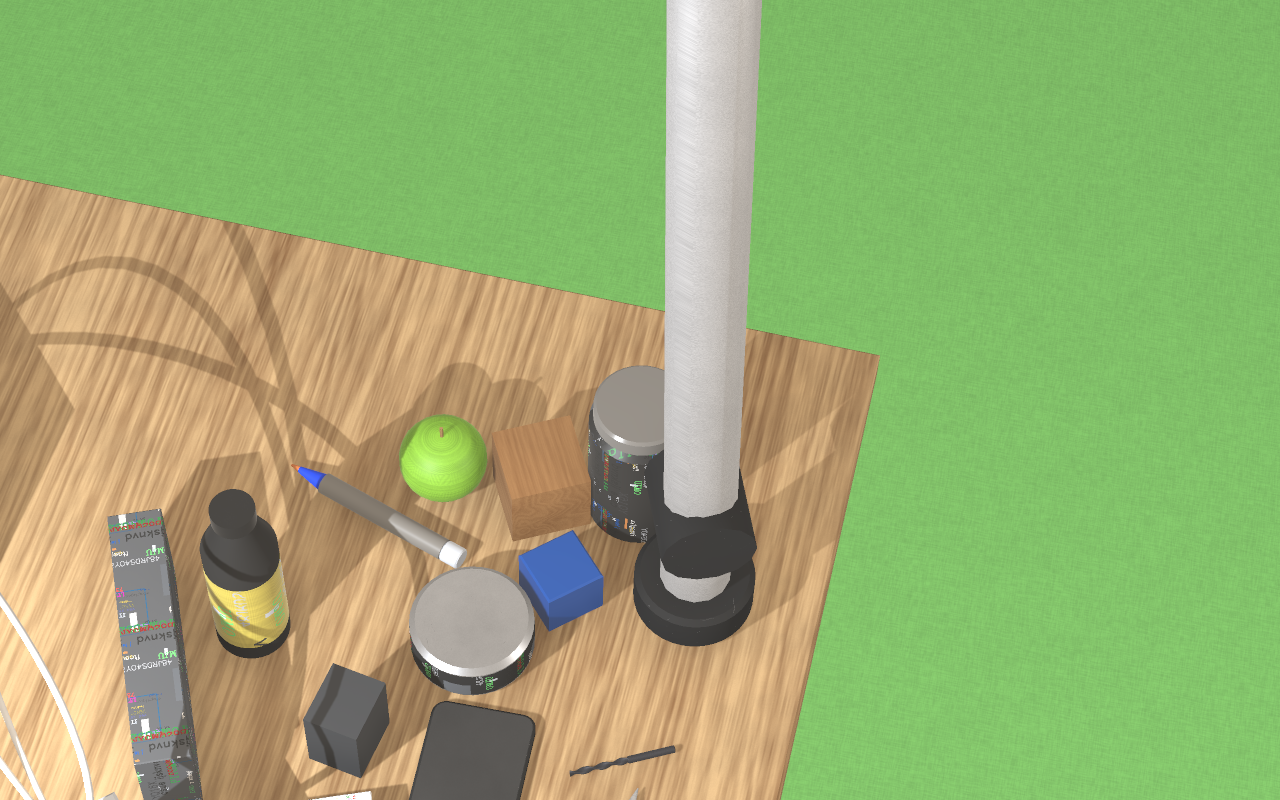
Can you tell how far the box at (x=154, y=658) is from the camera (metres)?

1.82 meters

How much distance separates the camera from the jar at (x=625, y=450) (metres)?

1.88 meters

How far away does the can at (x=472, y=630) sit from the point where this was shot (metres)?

1.90 meters

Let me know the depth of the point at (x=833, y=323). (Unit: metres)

2.97 meters

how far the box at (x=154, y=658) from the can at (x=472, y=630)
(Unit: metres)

0.22 meters

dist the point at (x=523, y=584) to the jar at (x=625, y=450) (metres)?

0.13 meters

